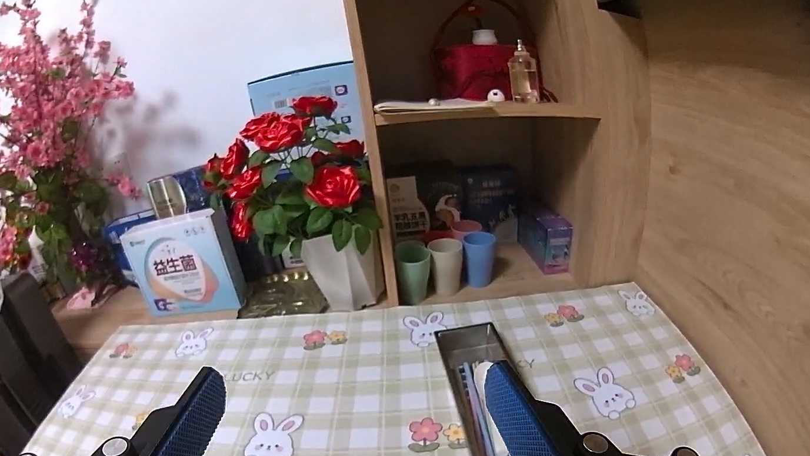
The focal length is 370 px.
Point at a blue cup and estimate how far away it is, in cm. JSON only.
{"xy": [480, 245], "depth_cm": 69.9}
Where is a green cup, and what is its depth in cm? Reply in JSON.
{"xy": [411, 256], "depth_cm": 72.2}
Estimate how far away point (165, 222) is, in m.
0.76
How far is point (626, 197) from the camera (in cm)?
54.3
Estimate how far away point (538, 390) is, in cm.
44.6
